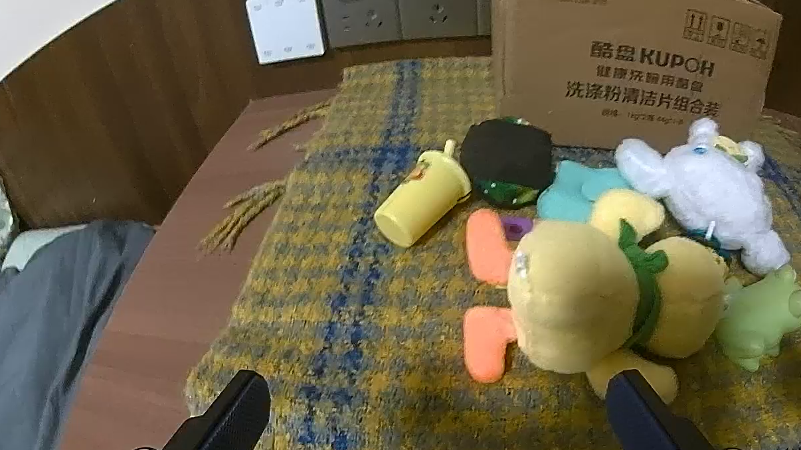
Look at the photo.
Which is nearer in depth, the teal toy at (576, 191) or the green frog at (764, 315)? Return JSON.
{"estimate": "green frog"}
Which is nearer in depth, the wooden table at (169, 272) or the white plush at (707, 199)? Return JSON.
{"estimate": "white plush"}
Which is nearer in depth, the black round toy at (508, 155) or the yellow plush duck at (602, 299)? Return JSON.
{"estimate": "yellow plush duck"}
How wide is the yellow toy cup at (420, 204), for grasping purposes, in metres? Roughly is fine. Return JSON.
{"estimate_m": 0.03}
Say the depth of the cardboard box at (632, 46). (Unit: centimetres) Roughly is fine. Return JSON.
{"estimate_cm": 24}
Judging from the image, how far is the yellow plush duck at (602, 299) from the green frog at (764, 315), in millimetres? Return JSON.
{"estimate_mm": 109}
